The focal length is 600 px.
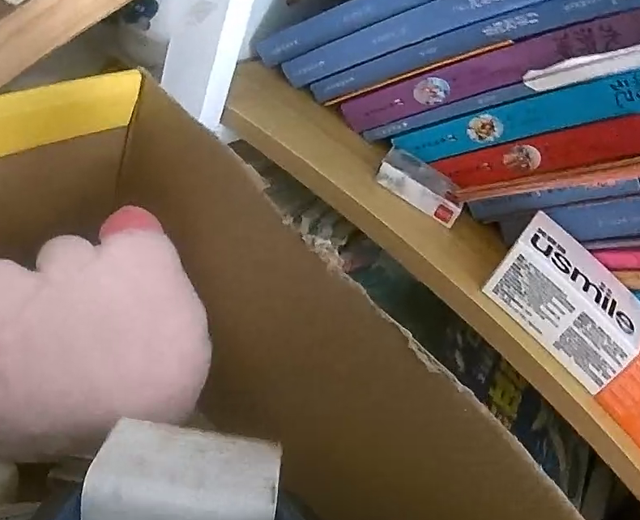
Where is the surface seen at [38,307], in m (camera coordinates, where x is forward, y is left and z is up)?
(0.167, 0.083, -0.013)

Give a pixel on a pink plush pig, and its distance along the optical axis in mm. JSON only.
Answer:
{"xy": [55, 347], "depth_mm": 164}

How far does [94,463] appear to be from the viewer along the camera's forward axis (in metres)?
0.131

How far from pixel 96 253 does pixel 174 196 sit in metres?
0.038

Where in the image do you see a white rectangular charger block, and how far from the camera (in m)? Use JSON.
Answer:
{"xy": [185, 500], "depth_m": 0.127}

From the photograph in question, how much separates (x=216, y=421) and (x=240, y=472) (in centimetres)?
9.3

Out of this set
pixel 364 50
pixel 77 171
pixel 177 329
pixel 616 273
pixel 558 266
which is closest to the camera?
pixel 177 329

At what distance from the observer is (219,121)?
0.378 m

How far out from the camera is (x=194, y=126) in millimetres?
201

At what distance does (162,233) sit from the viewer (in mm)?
207

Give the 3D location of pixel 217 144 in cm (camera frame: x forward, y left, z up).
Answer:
(19.6, 3.2, 3.8)

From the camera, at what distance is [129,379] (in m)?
0.177

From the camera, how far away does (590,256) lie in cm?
33.0

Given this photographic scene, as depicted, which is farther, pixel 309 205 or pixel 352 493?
pixel 309 205

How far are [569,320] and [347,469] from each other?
175mm

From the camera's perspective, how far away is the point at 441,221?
0.357 metres

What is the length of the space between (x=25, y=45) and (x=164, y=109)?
0.171 metres

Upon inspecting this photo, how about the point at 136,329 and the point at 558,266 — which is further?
the point at 558,266

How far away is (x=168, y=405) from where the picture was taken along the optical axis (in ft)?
0.617
